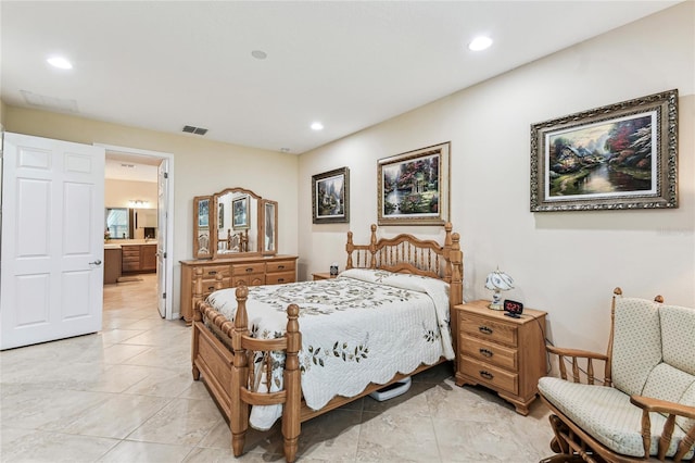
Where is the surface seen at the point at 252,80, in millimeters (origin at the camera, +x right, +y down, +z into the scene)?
(-938, -1484, 3049)

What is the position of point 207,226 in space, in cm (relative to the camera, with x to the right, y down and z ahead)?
(-224, -8, 496)

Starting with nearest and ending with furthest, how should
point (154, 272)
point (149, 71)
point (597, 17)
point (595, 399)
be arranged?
point (595, 399)
point (597, 17)
point (149, 71)
point (154, 272)

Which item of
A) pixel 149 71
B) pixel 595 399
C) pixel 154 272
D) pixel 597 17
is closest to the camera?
pixel 595 399

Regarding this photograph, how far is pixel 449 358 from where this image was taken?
275cm

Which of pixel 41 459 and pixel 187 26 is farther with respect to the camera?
pixel 187 26

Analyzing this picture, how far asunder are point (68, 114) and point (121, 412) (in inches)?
148

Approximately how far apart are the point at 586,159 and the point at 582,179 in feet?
0.51

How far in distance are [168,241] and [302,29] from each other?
3.76 meters

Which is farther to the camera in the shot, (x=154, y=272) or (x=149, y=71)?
(x=154, y=272)

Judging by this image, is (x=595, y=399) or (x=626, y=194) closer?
(x=595, y=399)

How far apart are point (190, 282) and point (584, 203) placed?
469cm

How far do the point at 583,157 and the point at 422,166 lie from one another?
1.56 metres

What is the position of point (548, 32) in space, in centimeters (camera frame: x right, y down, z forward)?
(149, -147, 228)

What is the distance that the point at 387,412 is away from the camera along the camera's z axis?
2373mm

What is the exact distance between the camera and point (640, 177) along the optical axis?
83.4 inches

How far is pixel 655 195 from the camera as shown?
2.05 m

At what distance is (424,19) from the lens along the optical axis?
215cm

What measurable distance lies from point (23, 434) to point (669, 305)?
4.16m

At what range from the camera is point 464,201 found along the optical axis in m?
3.24

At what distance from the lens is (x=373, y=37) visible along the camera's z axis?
2.36m

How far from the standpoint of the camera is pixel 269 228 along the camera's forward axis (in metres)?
5.59

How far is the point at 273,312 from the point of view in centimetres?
222
